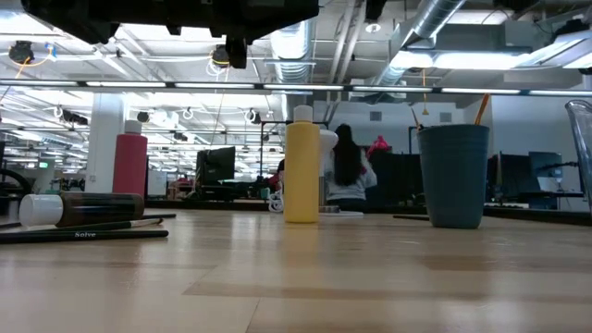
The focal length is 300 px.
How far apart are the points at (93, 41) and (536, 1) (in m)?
0.490
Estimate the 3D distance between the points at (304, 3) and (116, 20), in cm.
18.0
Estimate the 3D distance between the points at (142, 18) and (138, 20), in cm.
0.7
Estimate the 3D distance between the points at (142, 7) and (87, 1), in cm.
4.5
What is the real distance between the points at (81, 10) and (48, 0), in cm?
5.0
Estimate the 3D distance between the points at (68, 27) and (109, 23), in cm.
4.6
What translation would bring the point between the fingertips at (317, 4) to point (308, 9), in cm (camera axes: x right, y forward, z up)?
-0.9, -0.3, -0.7
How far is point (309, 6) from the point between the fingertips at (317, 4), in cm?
1.4
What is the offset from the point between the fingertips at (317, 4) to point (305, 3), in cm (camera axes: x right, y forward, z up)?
-1.2, -0.9, -0.4
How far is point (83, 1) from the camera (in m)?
0.262
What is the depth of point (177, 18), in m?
0.279
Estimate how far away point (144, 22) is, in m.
0.288
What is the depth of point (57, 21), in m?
0.290
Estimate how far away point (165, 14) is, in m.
0.273
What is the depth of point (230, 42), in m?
0.341
